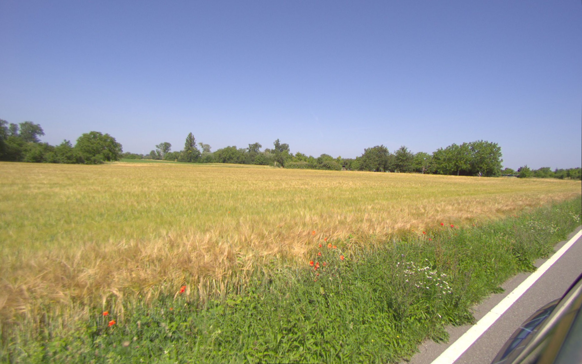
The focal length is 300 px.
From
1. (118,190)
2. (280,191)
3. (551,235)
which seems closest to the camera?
(551,235)

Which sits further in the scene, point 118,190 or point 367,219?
point 118,190

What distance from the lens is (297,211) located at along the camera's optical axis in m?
9.35

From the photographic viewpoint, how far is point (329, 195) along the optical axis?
15.9 metres

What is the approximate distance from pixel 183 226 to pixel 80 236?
1.88 m

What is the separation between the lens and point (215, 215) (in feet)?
28.9

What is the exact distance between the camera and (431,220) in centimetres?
749

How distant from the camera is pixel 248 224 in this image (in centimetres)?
664

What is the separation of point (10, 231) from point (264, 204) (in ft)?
23.2

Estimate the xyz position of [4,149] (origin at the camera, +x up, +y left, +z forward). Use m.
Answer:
(7.27, 74.96, 79.71)

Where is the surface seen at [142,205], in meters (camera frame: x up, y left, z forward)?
(-0.83, 4.59, 9.57)

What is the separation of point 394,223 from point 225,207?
5.71m

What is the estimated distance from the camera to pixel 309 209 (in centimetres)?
1063

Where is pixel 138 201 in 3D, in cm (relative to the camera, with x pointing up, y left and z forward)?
(-79, 529, 1069)

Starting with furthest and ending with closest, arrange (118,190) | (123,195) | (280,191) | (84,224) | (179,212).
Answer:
1. (280,191)
2. (118,190)
3. (123,195)
4. (179,212)
5. (84,224)

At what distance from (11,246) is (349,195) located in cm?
1352

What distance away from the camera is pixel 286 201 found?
40.2ft

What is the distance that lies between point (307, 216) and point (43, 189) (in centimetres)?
1170

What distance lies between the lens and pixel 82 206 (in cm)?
958

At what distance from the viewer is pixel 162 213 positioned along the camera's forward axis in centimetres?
918

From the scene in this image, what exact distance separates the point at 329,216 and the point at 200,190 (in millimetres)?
8826

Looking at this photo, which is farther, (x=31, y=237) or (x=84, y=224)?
(x=84, y=224)

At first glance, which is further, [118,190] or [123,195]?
[118,190]
